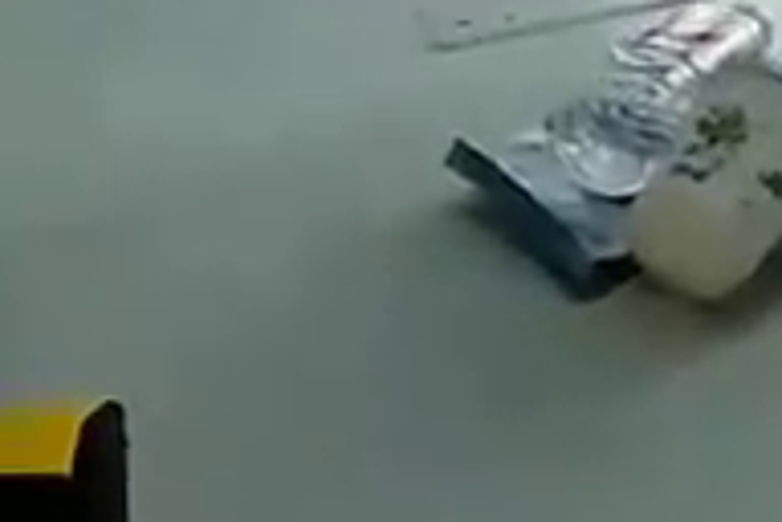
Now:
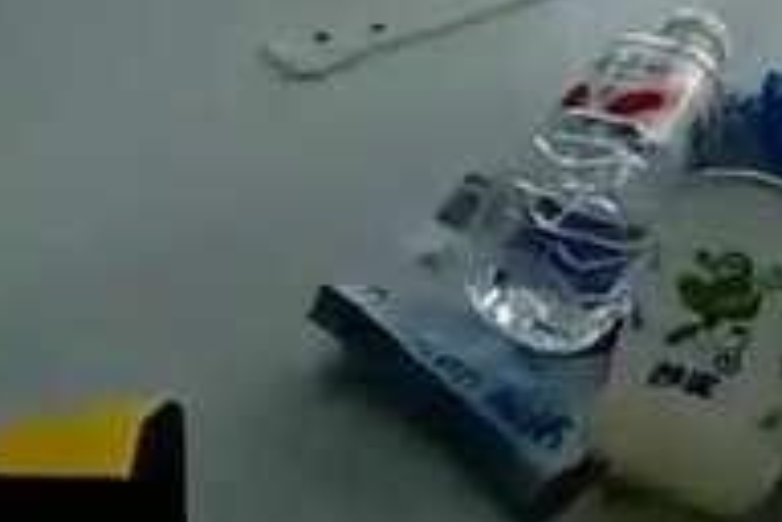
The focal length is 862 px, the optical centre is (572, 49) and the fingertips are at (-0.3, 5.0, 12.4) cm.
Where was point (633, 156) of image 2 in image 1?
[684, 69]
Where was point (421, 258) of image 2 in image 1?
[528, 144]
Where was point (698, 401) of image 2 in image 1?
[696, 186]
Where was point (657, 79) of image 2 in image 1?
[710, 27]
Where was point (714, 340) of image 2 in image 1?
[712, 153]
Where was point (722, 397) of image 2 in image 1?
[713, 186]
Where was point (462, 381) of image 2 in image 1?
[548, 203]
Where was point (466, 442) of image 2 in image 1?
[543, 245]
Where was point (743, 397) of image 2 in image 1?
[728, 188]
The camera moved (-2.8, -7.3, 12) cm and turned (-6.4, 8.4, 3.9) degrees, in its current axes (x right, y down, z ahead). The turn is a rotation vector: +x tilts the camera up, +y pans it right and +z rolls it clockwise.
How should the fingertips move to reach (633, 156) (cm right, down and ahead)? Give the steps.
Same point in image 1: (684, 69)
Lens distortion: small
Corrected for the turn = (684, 69) rotated by (6.4, -8.4, -3.9) degrees = (555, -31)
Disparity in y = -31 − 156 = -187 px
Pixels from centre = -31 − 49 = -80 px
Depth = (focal length × move down − pixels from centre × move ahead) / disparity = (862 × (-7.3) − (-80) × 12) / (-187) = (-6292.6 − (-960)) / (-187) = -5332.6 / (-187) = 28.5 cm
Right of the camera = (x − centre x) × depth / focal length = (633 − 572) × 28.5 / 862 = 2.0 cm
Down from the camera = (y − centre y) × depth / focal length = (156 − 49) × 28.5 / 862 = 3.5 cm
Offset = (right, down, depth) − fingertips = (2.0, 3.5, 28.5) − (-0.3, 5.0, 12.4) = (2.3, -1.5, 16.1) cm
If I closed now, would that point be between the fingertips? no
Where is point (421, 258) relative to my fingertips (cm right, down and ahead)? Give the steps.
Same point in image 1: (528, 144)
Lens distortion: small
Corrected for the turn = (528, 144) rotated by (6.4, -8.4, -3.9) degrees = (403, 55)
Disparity in y = 55 − 258 = -203 px
Pixels from centre = 55 − 49 = 6 px
Depth = (focal length × move down − pixels from centre × move ahead) / disparity = (862 × (-7.3) − 6 × 12) / (-203) = (-6292.6 − 72) / (-203) = -6364.6 / (-203) = 31.4 cm
Right of the camera ≈ -5.7 cm
Down from the camera ≈ 7.9 cm
Offset = (right, down, depth) − fingertips = (-5.7, 7.9, 31.4) − (-0.3, 5.0, 12.4) = (-5.4, 2.9, 19.0) cm
If I closed now, would that point be between the fingertips? no
